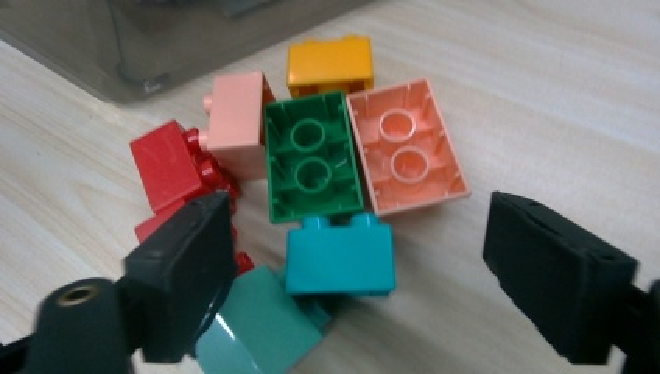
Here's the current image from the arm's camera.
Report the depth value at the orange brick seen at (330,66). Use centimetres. 12.5
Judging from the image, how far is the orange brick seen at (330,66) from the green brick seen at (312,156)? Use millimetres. 34
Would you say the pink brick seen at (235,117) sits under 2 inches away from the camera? No.
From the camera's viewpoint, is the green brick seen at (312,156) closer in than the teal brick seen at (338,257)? No.
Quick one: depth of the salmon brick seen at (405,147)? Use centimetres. 12.3
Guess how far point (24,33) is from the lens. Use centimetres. 11.7
